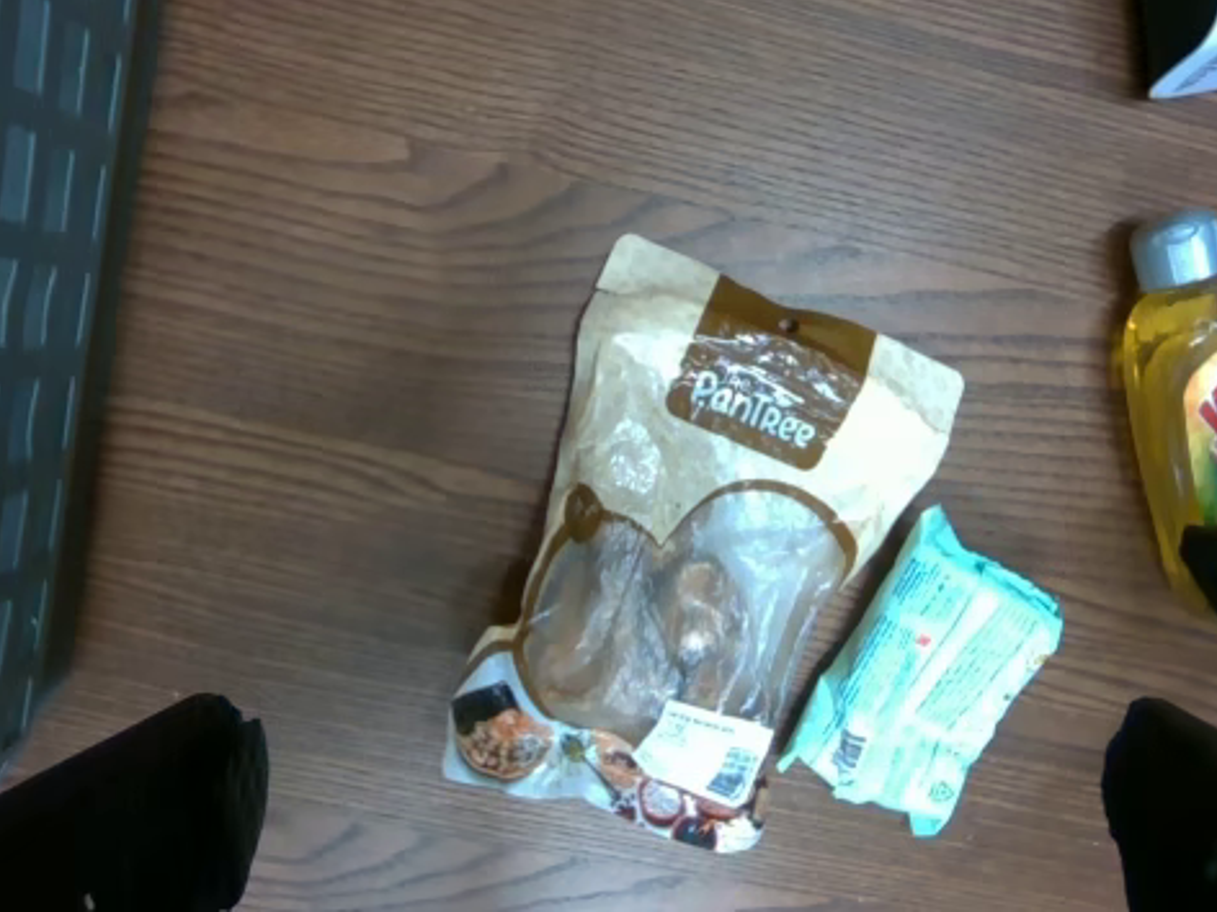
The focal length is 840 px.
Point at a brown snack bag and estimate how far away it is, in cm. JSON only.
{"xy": [759, 418], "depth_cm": 33.7}
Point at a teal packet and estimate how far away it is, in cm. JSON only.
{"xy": [947, 650], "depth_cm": 33.9}
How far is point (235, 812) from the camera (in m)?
0.091
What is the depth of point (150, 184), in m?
0.326
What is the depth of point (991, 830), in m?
0.379
